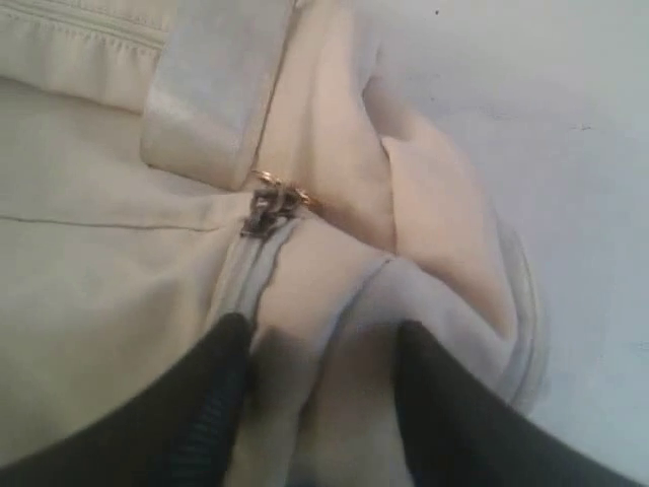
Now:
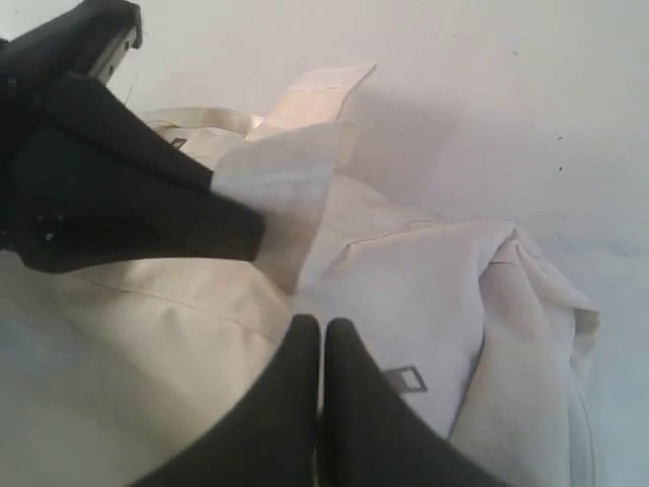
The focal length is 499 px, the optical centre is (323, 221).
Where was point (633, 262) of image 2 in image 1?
[504, 135]
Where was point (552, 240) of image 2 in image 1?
[421, 111]
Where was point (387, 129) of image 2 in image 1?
out of view
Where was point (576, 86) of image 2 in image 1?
out of view
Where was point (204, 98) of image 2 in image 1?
out of view
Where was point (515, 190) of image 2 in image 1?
[383, 47]
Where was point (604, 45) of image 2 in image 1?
out of view
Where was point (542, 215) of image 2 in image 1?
[411, 80]
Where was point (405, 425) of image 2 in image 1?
on the gripper
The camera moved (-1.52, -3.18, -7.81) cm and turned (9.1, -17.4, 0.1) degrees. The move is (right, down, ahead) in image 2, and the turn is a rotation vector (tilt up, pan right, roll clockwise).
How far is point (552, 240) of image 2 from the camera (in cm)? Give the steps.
In image 1: (421, 111)
Lens distortion: small
Without the rotation = (421, 111) rotated by (-9.1, 17.4, -0.1) degrees = (590, 184)
Disparity in y = 184 - 240 = -56 px
Pixels from centre = 184 - 221 = -37 px
Depth = (focal length * move down - pixels from centre * move ahead) / disparity = (499 * (-3.18) - (-37) * (-7.81)) / (-56) = (-1586.82 - 288.97) / (-56) = -1875.79 / (-56) = 33.5 cm
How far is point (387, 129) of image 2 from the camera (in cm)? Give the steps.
In image 1: out of view, so can't triangulate
Depth by eye ≈ 38.9 cm
